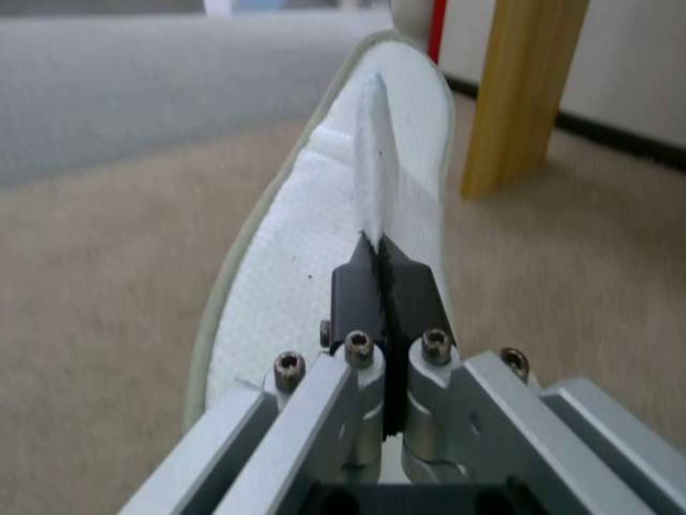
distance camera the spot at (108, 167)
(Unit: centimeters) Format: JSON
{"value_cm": 77.3}
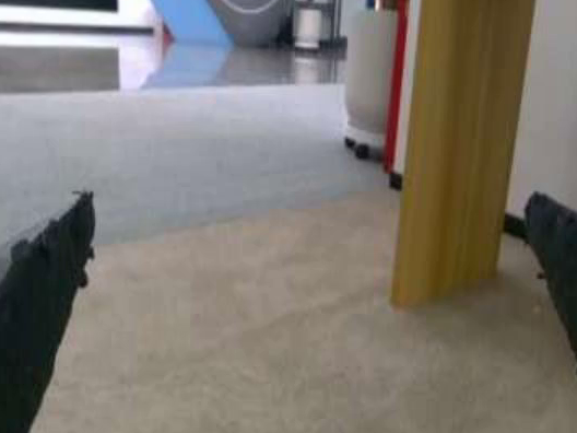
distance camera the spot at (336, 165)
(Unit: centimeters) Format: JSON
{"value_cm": 217.8}
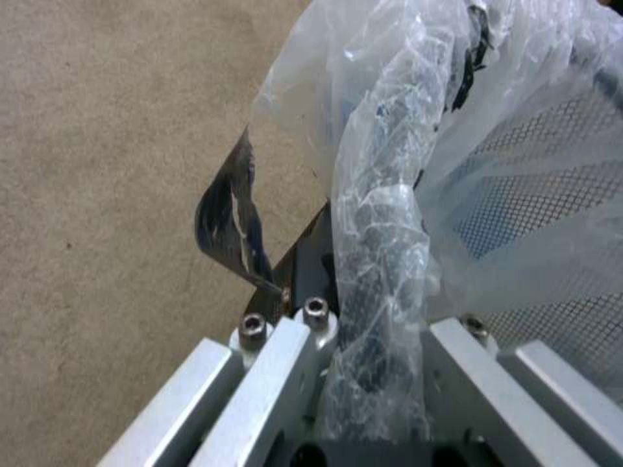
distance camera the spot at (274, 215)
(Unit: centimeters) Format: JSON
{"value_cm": 47.0}
